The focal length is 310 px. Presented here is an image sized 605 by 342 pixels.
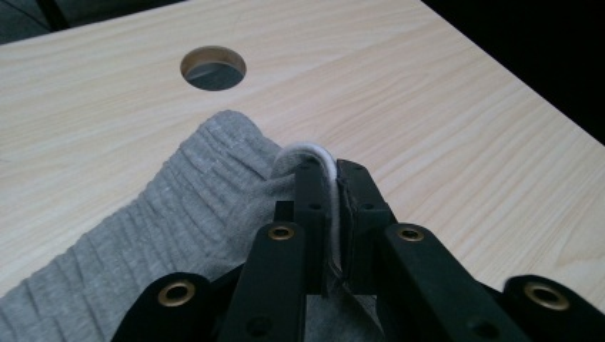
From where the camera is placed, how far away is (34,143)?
0.19 m

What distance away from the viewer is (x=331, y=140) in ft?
0.74

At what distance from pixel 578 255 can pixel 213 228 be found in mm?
242

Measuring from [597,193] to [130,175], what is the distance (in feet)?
1.11

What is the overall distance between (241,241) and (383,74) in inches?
7.50

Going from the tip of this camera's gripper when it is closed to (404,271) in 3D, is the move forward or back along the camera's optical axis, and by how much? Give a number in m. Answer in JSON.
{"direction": "back", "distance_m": 0.051}

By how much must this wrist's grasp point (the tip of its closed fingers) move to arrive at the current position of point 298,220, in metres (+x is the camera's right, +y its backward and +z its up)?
(-0.011, 0.032, -0.006)

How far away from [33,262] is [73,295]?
0.04 m

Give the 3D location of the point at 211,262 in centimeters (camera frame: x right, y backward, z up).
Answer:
(-4.6, -16.0, -4.8)

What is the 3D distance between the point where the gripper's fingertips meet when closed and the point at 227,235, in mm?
80

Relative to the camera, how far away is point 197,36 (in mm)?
257

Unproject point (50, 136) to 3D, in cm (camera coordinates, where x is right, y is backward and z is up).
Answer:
(-15.6, -19.1, 2.1)

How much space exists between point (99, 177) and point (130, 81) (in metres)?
0.08

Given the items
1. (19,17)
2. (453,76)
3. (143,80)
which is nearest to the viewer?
(143,80)

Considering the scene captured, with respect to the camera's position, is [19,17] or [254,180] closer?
[254,180]

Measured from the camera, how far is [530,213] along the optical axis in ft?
0.72

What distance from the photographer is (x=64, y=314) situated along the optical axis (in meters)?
0.13

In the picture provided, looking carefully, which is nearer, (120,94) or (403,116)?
(120,94)

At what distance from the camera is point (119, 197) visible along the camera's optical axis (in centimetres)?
17.9

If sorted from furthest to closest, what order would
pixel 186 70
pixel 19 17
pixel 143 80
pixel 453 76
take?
pixel 19 17 → pixel 453 76 → pixel 186 70 → pixel 143 80

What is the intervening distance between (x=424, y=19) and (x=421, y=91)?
11.2 cm

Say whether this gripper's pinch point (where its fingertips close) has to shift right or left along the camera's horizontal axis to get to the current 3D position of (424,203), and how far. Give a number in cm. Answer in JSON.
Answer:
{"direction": "right", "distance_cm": 7.3}

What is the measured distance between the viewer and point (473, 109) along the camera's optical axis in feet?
0.87

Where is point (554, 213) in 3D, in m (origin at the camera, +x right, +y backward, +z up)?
(0.185, -0.224, -0.031)

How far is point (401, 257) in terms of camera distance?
0.211 feet

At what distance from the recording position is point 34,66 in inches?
8.50

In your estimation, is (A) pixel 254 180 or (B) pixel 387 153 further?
(B) pixel 387 153
